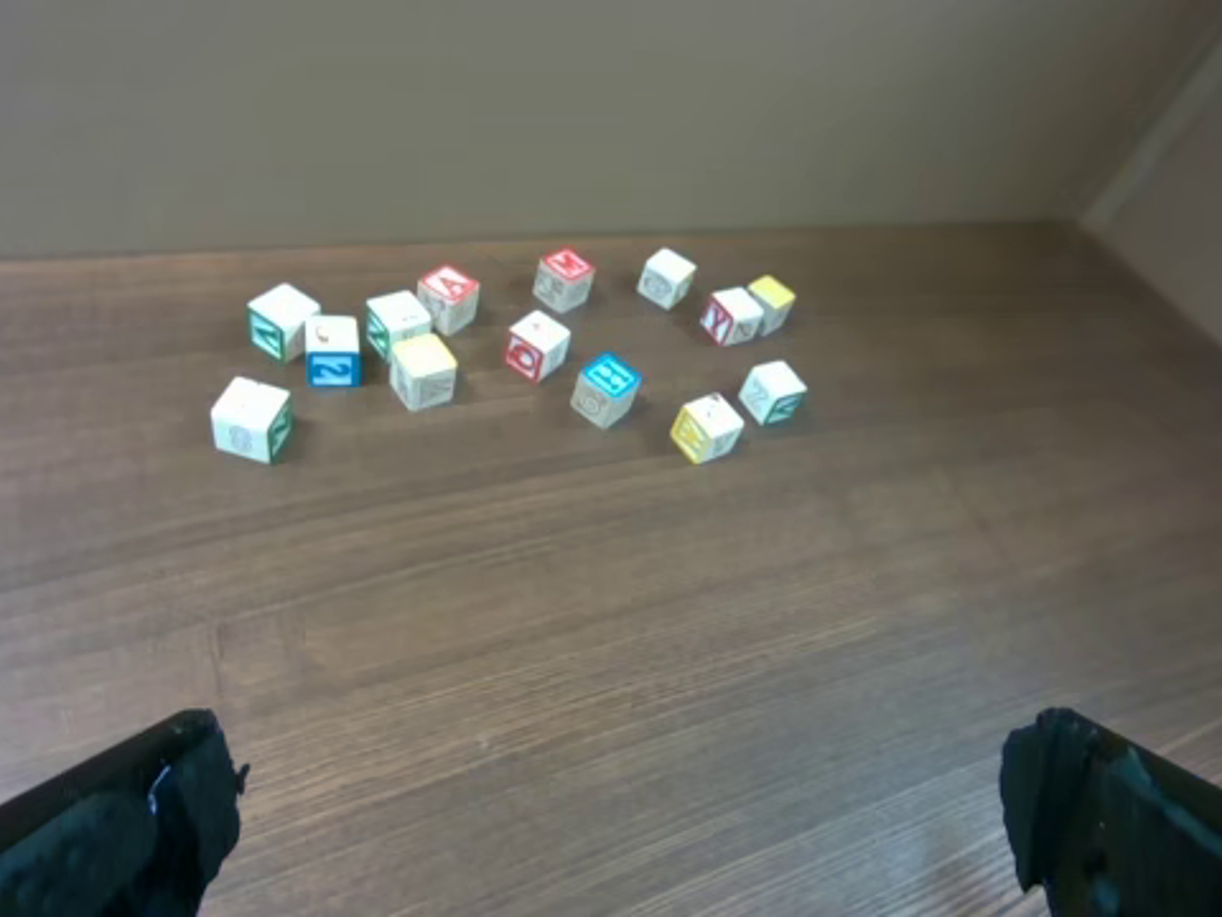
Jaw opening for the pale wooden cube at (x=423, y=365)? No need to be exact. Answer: approximately 4cm
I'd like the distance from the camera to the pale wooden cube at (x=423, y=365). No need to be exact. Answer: approximately 49cm
